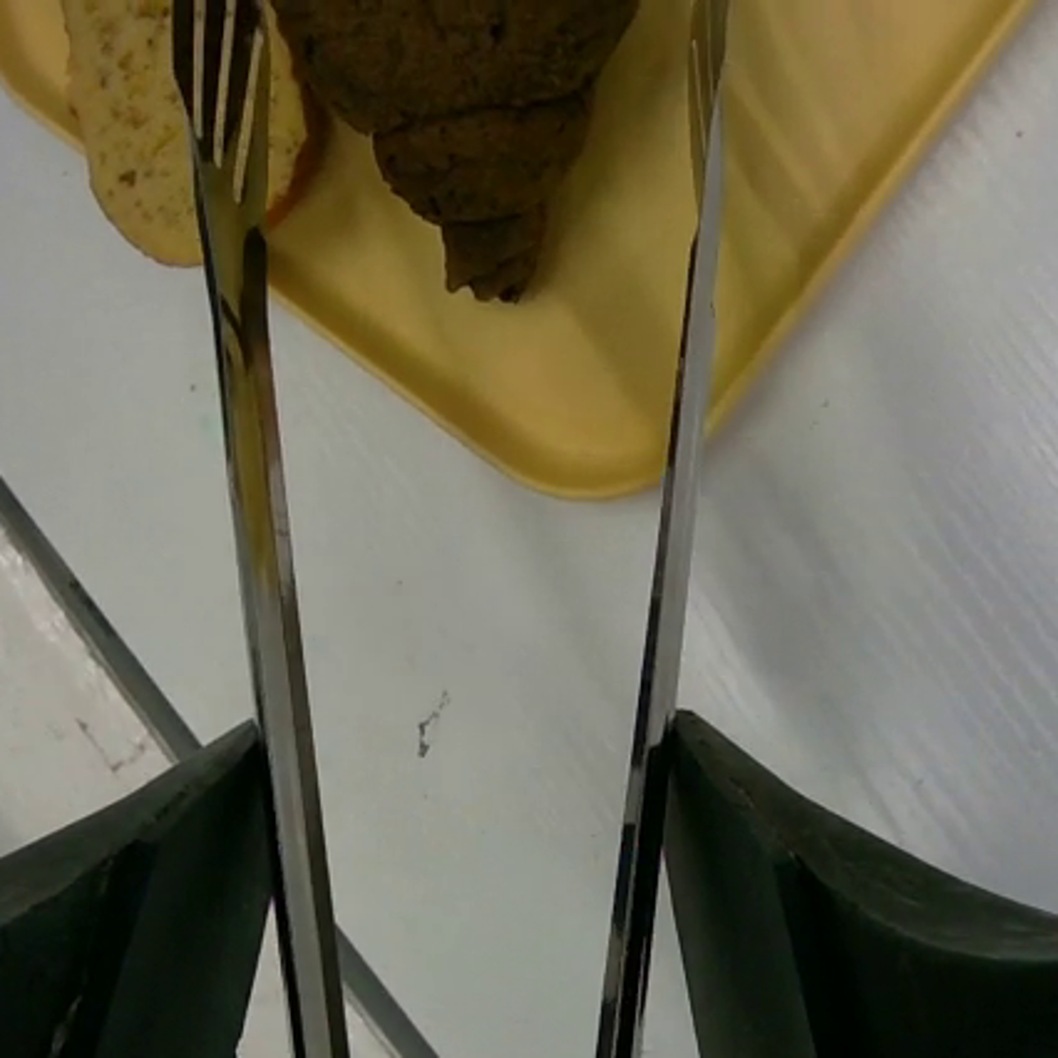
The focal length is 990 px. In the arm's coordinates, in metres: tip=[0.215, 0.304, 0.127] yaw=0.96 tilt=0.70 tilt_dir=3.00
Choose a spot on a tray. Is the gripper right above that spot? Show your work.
Tray: at (555, 383)
Spot straight below the gripper: (629, 584)
Error right in the picture ≈ -0.017 m
Error up in the picture ≈ 0.048 m
Picture right, in the arm's axes = (cos(yaw), sin(yaw)) = (cos(0.96), sin(0.96)) = (0.574, 0.819)
Picture up, in the arm's axes = (-sin(yaw), cos(yaw)) = (-0.819, 0.574)
Move = error right · picture right + error up · picture up = -0.017 · (0.574, 0.819) + 0.048 · (-0.819, 0.574) = (-0.049, 0.014) m
New position = tip + move = (0.215, 0.304) + (-0.049, 0.014) = (0.166, 0.318) m
Distance to move = √((-0.049)² + 0.014²) = 0.051 m
Lined up (within 0.02 m)? 0.051 ≥ 0.02, so no
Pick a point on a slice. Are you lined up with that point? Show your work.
Slice: at (122, 88)
Spot straight below the gripper: (629, 584)
Error right in the picture ≈ -0.113 m
Error up in the picture ≈ 0.115 m
Picture right, in the arm's axes = (cos(yaw), sin(yaw)) = (cos(0.96), sin(0.96)) = (0.574, 0.819)
Picture up, in the arm's axes = (-sin(yaw), cos(yaw)) = (-0.819, 0.574)
Move = error right · picture right + error up · picture up = -0.113 · (0.574, 0.819) + 0.115 · (-0.819, 0.574) = (-0.159, -0.027) m
New position = tip + move = (0.215, 0.304) + (-0.159, -0.027) = (0.056, 0.277) m
Distance to move = √((-0.159)² + (-0.027)²) = 0.161 m
Lined up (within 0.02 m)? 0.161 ≥ 0.02, so no
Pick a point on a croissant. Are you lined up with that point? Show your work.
Croissant: at (465, 88)
Spot straight below the gripper: (629, 584)
Error right in the picture ≈ -0.021 m
Error up in the picture ≈ 0.101 m
Picture right, in the arm's axes = (cos(yaw), sin(yaw)) = (cos(0.96), sin(0.96)) = (0.574, 0.819)
Picture up, in the arm's axes = (-sin(yaw), cos(yaw)) = (-0.819, 0.574)
Move = error right · picture right + error up · picture up = -0.021 · (0.574, 0.819) + 0.101 · (-0.819, 0.574) = (-0.095, 0.041) m
New position = tip + move = (0.215, 0.304) + (-0.095, 0.041) = (0.120, 0.345) m
Distance to move = √((-0.095)² + 0.041²) = 0.103 m
Lined up (within 0.02 m)? 0.103 ≥ 0.02, so no
